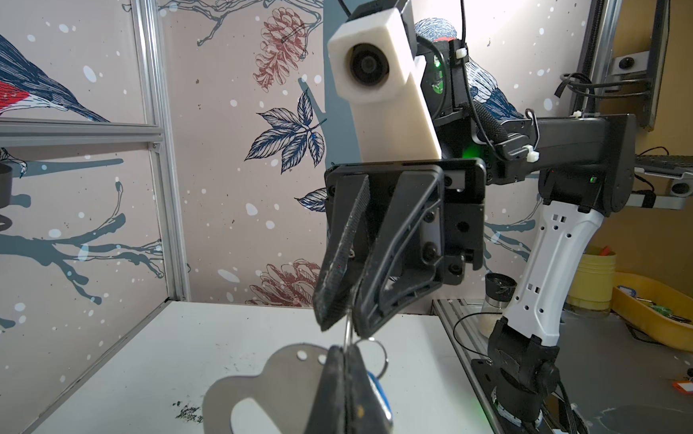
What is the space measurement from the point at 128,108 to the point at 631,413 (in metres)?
1.12

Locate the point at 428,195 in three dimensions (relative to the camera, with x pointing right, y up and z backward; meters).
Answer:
(0.042, 0.011, -0.139)

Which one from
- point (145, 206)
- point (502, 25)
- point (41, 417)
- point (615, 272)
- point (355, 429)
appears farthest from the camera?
point (615, 272)

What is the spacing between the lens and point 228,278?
0.78m

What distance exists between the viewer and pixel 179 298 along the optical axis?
768mm

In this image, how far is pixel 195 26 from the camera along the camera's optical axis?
59.6cm

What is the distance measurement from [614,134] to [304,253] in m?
0.63

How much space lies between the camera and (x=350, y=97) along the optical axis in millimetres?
142

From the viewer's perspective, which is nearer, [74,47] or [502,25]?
[74,47]

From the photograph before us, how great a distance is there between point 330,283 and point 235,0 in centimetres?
70.7

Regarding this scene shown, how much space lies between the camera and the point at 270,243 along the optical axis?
738 millimetres

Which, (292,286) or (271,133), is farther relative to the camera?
(292,286)

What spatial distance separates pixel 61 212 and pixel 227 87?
39.5 cm

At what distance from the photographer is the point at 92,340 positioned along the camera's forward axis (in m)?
0.54

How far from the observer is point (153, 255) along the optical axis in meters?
0.69

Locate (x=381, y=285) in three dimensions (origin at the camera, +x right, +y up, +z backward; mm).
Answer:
(14, -26, -110)

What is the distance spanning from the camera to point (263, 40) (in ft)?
1.94

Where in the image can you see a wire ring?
(376, 356)

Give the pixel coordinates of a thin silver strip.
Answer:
(347, 329)
